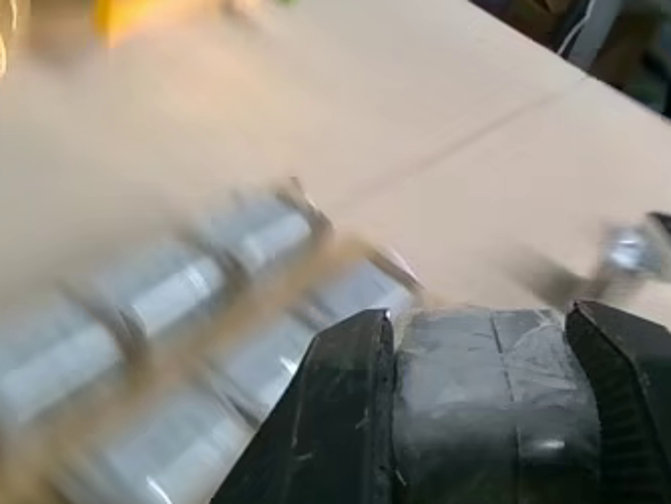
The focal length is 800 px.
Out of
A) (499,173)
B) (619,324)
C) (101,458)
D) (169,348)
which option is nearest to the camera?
(619,324)

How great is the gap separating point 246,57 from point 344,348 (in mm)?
422

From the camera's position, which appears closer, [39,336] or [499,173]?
[39,336]

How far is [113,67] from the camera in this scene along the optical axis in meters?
0.422

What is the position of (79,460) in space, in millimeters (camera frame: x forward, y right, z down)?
(184, -58, 48)

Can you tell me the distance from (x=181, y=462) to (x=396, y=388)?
122 mm

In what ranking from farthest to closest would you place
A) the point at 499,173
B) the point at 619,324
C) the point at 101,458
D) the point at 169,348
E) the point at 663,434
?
the point at 499,173 > the point at 169,348 > the point at 101,458 > the point at 619,324 > the point at 663,434

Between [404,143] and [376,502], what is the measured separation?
1.362ft

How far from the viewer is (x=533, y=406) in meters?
0.077

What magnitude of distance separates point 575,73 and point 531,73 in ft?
0.219

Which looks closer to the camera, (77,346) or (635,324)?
(635,324)

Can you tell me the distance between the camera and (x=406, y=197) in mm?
421

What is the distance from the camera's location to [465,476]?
7.6 cm

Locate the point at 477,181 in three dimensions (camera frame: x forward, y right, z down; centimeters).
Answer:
(46.0, 8.3, -4.1)

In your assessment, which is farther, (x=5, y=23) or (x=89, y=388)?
(x=5, y=23)

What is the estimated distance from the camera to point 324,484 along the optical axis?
64 millimetres

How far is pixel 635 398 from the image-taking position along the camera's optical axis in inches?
2.76

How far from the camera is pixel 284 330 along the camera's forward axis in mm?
239

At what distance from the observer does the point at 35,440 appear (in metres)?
0.192

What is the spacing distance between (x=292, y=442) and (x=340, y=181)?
0.346 metres

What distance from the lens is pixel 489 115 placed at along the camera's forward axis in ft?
1.771

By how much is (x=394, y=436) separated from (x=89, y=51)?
0.393 meters

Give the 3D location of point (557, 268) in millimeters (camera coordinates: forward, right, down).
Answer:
(413, 118, 9)
